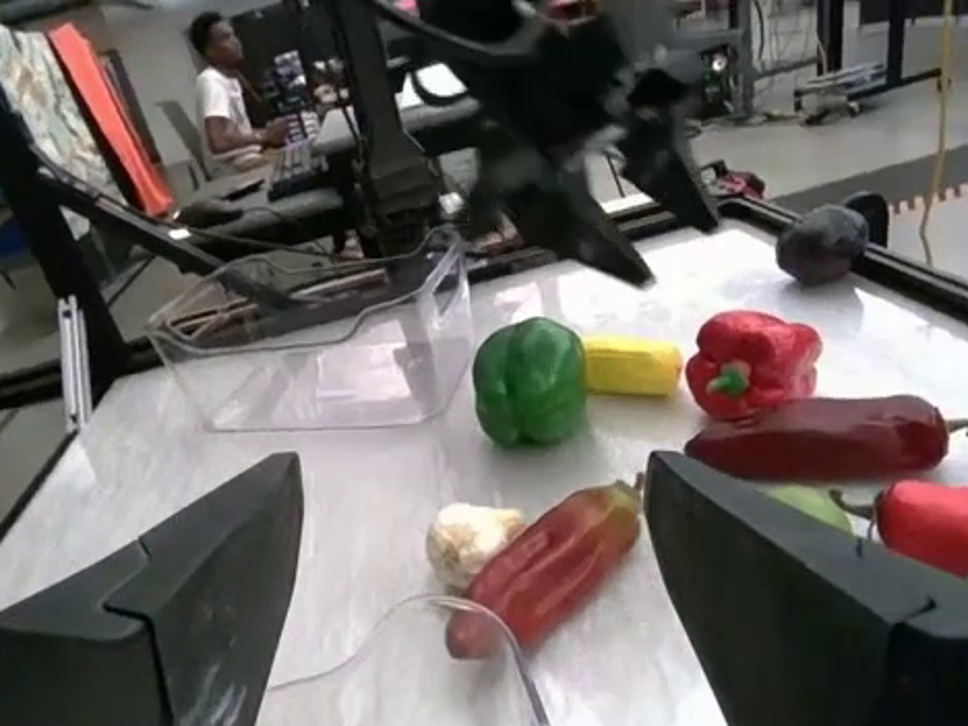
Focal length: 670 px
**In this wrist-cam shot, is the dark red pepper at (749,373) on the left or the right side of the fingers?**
Right.

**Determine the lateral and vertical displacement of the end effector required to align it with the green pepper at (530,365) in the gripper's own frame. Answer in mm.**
Right: 65 mm, then down: 94 mm.

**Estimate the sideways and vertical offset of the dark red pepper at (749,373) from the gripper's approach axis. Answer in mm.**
Right: 193 mm, then down: 87 mm.

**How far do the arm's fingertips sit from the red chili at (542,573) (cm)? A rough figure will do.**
23 cm.

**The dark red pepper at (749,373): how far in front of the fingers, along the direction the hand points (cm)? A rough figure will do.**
29 cm.

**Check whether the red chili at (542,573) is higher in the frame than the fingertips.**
No.

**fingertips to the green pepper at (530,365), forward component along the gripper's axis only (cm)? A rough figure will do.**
32 cm.

